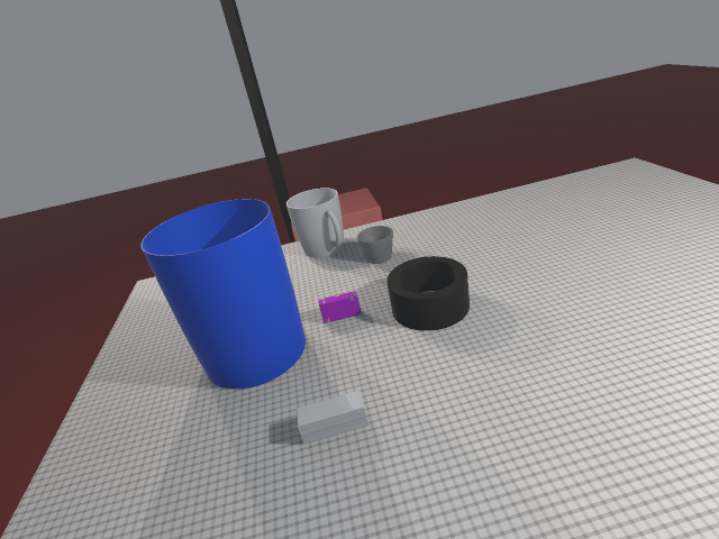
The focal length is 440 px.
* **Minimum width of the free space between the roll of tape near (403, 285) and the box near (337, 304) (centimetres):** 4.2 centimeters
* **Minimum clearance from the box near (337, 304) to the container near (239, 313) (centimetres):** 2.8 centimeters
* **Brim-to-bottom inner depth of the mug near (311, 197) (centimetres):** 9.5 centimeters
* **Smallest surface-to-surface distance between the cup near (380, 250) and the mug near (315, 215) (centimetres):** 2.8 centimeters
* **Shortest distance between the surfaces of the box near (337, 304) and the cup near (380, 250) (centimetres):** 11.6 centimeters
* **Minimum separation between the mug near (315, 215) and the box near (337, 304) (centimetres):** 15.5 centimeters
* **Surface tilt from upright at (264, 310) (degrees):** 1°
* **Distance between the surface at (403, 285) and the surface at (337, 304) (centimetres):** 9.3 centimeters
